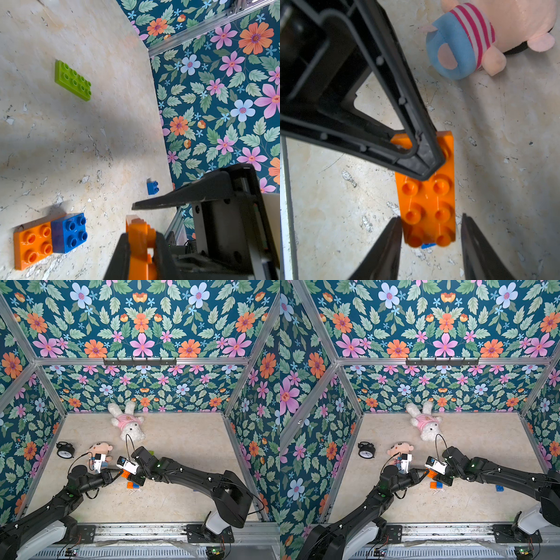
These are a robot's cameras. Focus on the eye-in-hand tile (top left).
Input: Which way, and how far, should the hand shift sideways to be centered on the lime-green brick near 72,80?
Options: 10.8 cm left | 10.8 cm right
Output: 10.8 cm left
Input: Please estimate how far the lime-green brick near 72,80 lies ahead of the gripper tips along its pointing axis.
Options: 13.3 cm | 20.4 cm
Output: 20.4 cm
